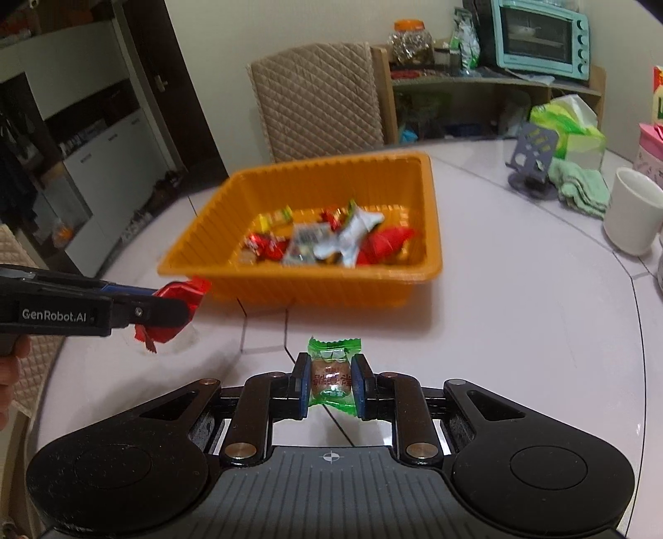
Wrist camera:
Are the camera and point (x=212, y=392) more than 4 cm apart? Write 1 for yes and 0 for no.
1
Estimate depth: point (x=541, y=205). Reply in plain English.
I'd estimate 34.4 cm.
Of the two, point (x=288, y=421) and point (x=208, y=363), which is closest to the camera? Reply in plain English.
That's point (x=288, y=421).
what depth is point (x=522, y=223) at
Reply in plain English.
Approximately 32.7 cm.
